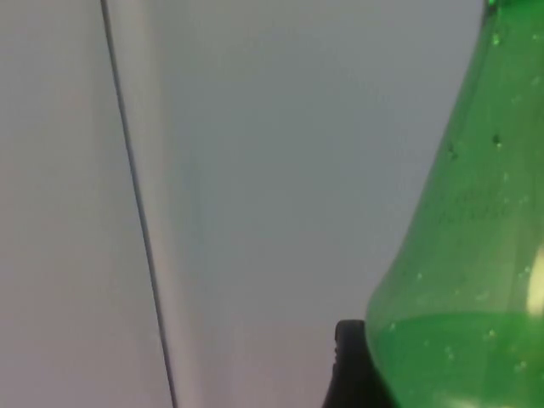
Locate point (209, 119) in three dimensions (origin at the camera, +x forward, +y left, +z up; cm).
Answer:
(28.6, 3.6, 5.2)

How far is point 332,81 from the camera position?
0.314 m

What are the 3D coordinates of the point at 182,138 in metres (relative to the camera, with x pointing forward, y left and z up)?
(0.278, 0.049, 0.040)

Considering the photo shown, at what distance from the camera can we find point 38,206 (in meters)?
0.242

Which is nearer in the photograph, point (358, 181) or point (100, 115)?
point (100, 115)

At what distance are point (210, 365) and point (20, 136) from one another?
0.533ft

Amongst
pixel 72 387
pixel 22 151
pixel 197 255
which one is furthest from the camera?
pixel 197 255

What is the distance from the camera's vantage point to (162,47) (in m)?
0.265

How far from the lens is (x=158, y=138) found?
10.64 inches

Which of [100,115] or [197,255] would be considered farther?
[197,255]

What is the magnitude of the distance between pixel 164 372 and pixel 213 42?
0.183 m

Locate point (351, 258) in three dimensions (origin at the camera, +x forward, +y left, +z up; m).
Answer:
(0.362, -0.053, -0.031)

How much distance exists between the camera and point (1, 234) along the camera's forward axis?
0.234m

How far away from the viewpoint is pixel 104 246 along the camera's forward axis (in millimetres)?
262

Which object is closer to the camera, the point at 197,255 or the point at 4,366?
the point at 4,366

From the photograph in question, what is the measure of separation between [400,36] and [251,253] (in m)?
0.151

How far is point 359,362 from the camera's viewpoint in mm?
94

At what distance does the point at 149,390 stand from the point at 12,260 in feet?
0.338

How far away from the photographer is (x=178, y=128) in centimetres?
27.6

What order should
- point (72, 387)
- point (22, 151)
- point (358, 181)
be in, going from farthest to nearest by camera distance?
1. point (358, 181)
2. point (72, 387)
3. point (22, 151)

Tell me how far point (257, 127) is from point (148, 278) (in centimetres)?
10.6

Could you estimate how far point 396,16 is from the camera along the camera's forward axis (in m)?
0.291
